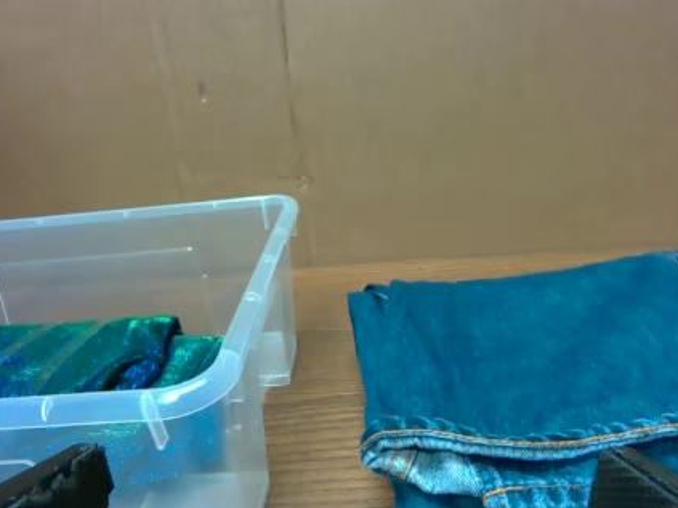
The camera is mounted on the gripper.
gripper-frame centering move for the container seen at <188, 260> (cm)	15 to the left, then 10 down
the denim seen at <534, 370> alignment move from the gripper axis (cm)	12 to the right, then 12 down
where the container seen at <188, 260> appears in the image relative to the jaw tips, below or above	above
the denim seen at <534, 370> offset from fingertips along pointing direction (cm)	21
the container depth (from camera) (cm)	46
